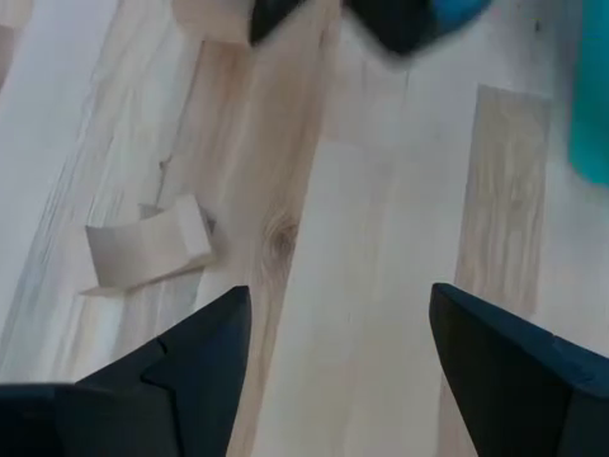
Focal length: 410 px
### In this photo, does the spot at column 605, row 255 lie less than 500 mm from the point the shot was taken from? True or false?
True.

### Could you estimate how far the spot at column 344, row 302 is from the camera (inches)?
That's 8.4 in.

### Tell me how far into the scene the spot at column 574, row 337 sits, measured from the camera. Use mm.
Maybe 219 mm.

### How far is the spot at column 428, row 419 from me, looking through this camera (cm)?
It's about 20.4 cm away.

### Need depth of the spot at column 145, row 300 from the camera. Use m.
That's 0.205 m.

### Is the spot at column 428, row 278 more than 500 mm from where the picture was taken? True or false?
False.

